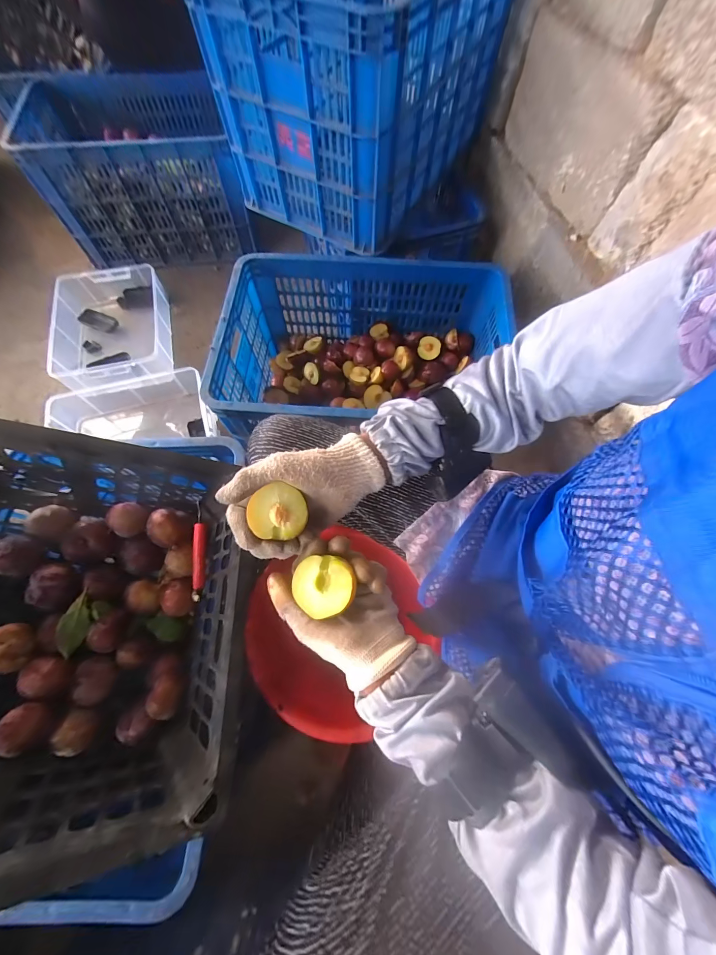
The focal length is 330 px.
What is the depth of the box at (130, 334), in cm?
91.4
